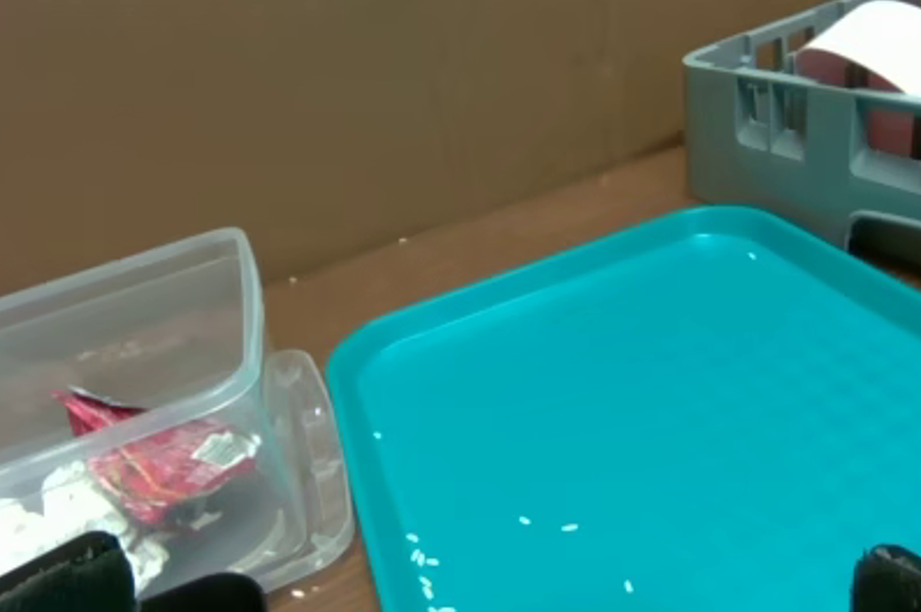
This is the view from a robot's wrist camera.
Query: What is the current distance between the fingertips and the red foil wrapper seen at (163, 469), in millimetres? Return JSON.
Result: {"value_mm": 246}
